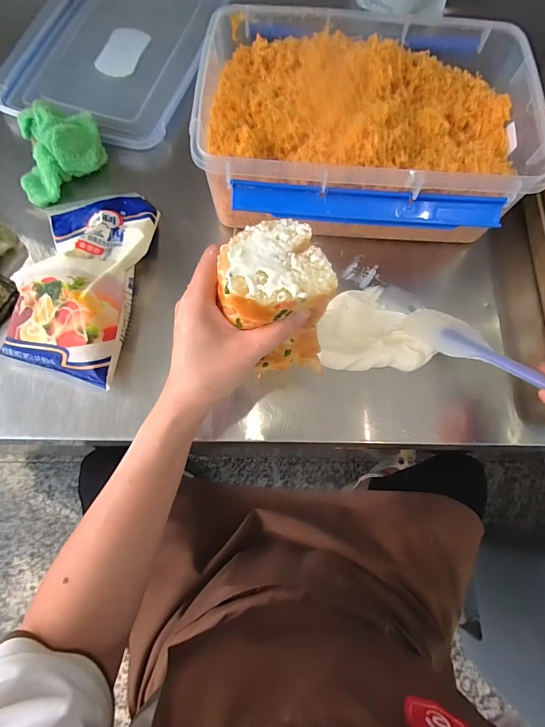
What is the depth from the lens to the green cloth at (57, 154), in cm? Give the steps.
Edges: (42, 100), (42, 208)
True size parallel to the image plane ≈ 13.3 cm
Apparent size = 208 - 100 = 108 px
Focal length ≈ 370 px
Distance = focal length * true size / apparent size = 370 * 13.3 / 108 = 45.6 cm
